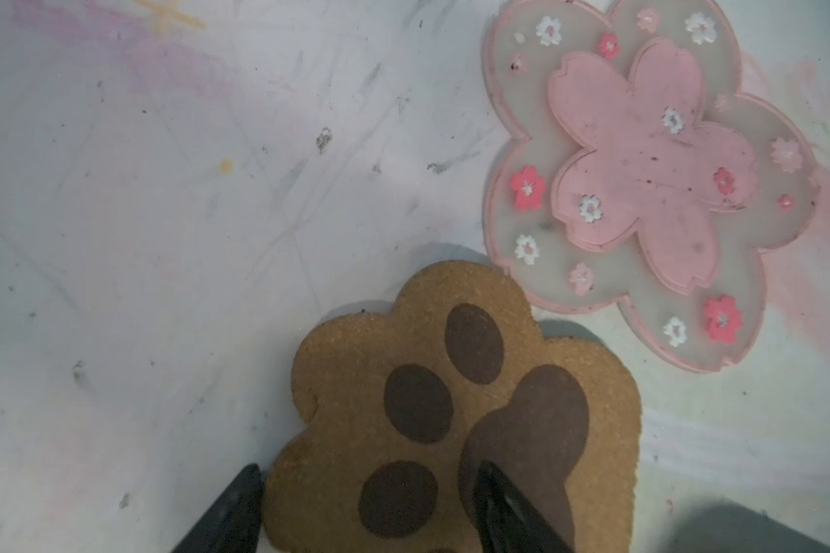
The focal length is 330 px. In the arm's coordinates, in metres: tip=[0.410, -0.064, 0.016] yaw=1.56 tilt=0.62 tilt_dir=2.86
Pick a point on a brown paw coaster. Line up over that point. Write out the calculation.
Brown paw coaster: pixel (418, 399)
Spot straight below the gripper: (362, 464)
Gap right in the picture ≈ 0.019 m
Gap up in the picture ≈ 0.017 m
Picture right, in the arm's axes = (cos(yaw), sin(yaw)) = (cos(1.56), sin(1.56)) = (0.011, 1.000)
Picture up, in the arm's axes = (-sin(yaw), cos(yaw)) = (-1.000, 0.011)
Move = gap right × picture right + gap up × picture up = 0.019 × (0.011, 1.000) + 0.017 × (-1.000, 0.011) = (-0.017, 0.019) m
Target = tip + move = (0.410, -0.064) + (-0.017, 0.019) = (0.393, -0.045) m
Length of the move = √((-0.017)² + 0.019²) = 0.025 m
Lined up already (within 0.02 m)? 0.025 ≥ 0.02, so no
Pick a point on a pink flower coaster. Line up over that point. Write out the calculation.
Pink flower coaster: pixel (645, 173)
Spot straight below the gripper: (362, 464)
Gap right in the picture ≈ 0.116 m
Gap up in the picture ≈ 0.096 m
Picture right, in the arm's axes = (cos(yaw), sin(yaw)) = (cos(1.56), sin(1.56)) = (0.011, 1.000)
Picture up, in the arm's axes = (-sin(yaw), cos(yaw)) = (-1.000, 0.011)
Move = gap right × picture right + gap up × picture up = 0.116 × (0.011, 1.000) + 0.096 × (-1.000, 0.011) = (-0.095, 0.117) m
Target = tip + move = (0.410, -0.064) + (-0.095, 0.117) = (0.315, 0.053) m
Length of the move = √((-0.095)² + 0.117²) = 0.151 m
Lined up already (within 0.02 m)? 0.151 ≥ 0.02, so no
